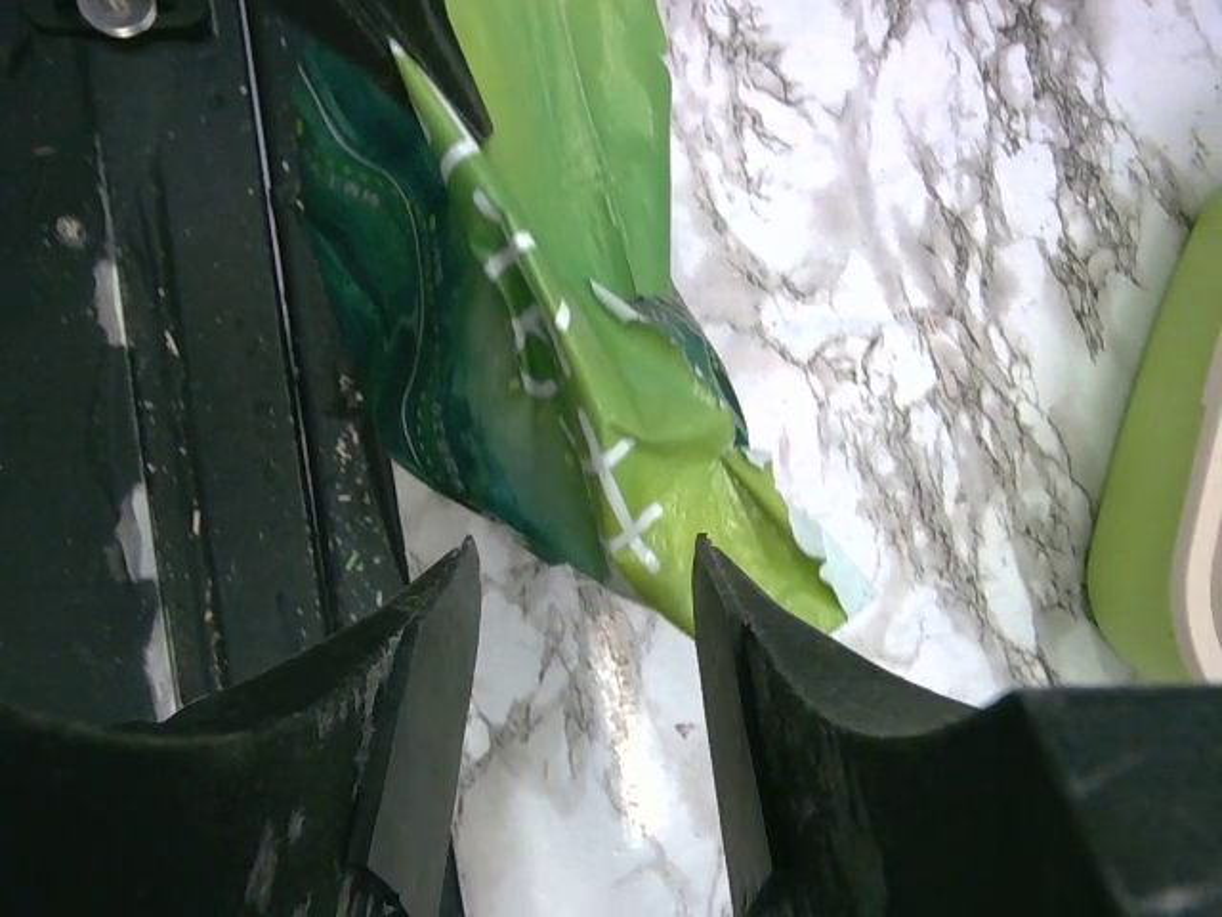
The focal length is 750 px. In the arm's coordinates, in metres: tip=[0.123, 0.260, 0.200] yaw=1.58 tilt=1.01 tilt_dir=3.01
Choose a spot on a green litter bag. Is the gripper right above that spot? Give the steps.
Green litter bag: pixel (541, 377)
Where the gripper would land: (506, 560)
Offset right in the image ≈ -0.006 m, ignoring height (the point only appears right of the landing spot because of the viewpoint)
Offset up in the image ≈ 0.042 m
Image right, in the arm's axes = (cos(yaw), sin(yaw)) = (cos(1.58), sin(1.58)) = (-0.009, 1.000)
Image up, in the arm's axes = (-sin(yaw), cos(yaw)) = (-1.000, -0.009)
Move = offset right × image right + offset up × image up = -0.006 × (-0.009, 1.000) + 0.042 × (-1.000, -0.009) = (-0.042, -0.006) m
Target = tip + move = (0.123, 0.260) + (-0.042, -0.006) = (0.081, 0.254) m
Distance to move = √((-0.042)² + (-0.006)²) = 0.042 m
Lined up (within 0.02 m)? 0.042 ≥ 0.02, so no
